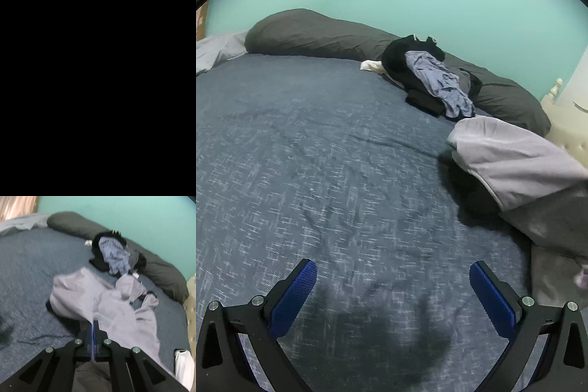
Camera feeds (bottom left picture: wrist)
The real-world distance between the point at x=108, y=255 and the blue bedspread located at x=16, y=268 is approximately 505 mm.
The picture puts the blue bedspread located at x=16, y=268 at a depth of 295 mm.
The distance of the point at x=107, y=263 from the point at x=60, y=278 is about 358 mm.
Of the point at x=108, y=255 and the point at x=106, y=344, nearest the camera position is the point at x=106, y=344.
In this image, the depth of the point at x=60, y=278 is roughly 241 mm.
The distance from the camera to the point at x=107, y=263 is 530 mm.
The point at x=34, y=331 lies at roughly 202 mm from the camera.
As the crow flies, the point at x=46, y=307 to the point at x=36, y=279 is 140 mm.
